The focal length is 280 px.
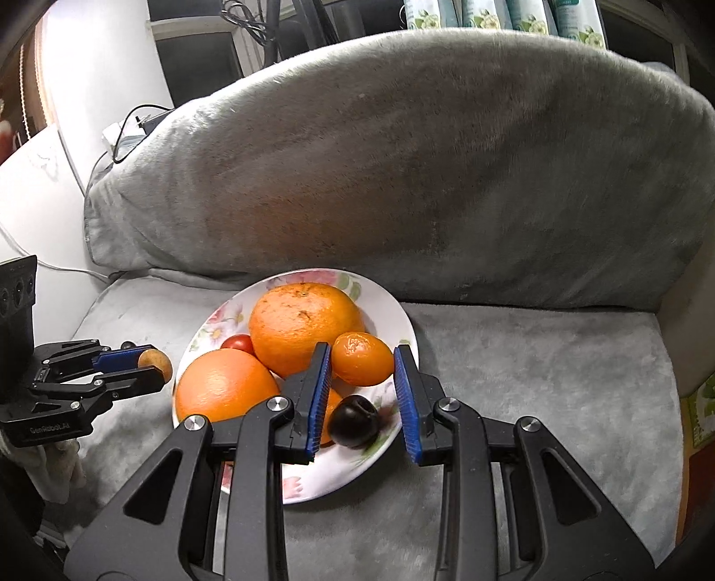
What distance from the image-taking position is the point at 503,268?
169 millimetres

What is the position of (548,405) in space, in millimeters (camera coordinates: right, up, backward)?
(116, -75, -126)

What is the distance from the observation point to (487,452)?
5.6cm

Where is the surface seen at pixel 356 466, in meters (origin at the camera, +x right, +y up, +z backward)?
(-0.001, -0.088, -0.110)

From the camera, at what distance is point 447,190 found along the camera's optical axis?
0.490 ft

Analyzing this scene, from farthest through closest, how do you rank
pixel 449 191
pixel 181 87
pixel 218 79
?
pixel 218 79 > pixel 181 87 > pixel 449 191

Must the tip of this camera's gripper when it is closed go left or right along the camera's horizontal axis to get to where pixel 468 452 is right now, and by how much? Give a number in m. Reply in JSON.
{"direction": "right", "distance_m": 0.027}

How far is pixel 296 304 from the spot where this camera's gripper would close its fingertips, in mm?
50

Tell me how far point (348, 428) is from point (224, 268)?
0.733 feet

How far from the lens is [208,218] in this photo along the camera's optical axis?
209mm

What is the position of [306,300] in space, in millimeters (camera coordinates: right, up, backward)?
(-30, -11, -156)

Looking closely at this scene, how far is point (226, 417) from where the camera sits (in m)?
0.108

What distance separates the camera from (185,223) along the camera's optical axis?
0.225 m

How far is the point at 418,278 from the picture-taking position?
0.656 ft

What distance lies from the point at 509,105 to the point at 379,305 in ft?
0.488

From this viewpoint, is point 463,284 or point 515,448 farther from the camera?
point 463,284

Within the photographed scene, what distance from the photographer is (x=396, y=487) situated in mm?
119

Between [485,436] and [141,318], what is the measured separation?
404mm

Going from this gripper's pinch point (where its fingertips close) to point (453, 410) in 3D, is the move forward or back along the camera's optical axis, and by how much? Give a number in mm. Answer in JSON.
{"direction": "back", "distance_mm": 55}

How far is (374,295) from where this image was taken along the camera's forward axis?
193 mm

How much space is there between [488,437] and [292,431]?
2.29 inches

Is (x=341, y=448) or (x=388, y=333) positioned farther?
(x=388, y=333)

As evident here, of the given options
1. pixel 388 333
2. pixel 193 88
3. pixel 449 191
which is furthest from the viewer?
pixel 193 88

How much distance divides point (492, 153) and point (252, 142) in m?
0.148

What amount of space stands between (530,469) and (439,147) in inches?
5.81

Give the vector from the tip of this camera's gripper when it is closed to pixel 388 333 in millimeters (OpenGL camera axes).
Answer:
(17, 4, -42)
